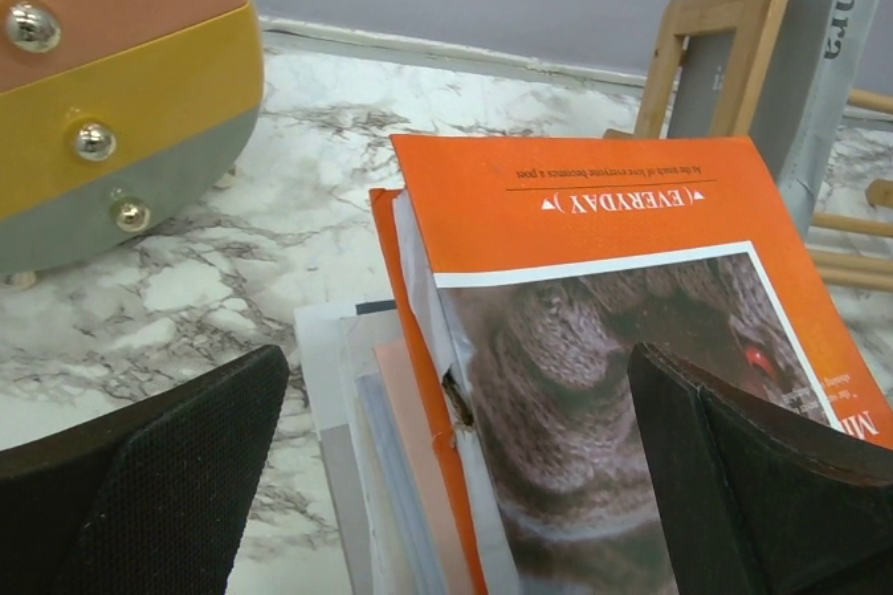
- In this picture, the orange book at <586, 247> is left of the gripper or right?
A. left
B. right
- B.
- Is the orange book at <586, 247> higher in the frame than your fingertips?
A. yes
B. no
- A.
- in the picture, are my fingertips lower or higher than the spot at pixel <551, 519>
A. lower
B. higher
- B.
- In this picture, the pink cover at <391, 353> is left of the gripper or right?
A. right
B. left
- B.
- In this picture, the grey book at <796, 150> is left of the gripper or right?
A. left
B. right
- B.
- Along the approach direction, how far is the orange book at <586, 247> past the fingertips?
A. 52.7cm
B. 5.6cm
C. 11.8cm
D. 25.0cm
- B.
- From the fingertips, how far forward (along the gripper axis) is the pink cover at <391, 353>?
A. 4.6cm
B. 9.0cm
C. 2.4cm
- C.
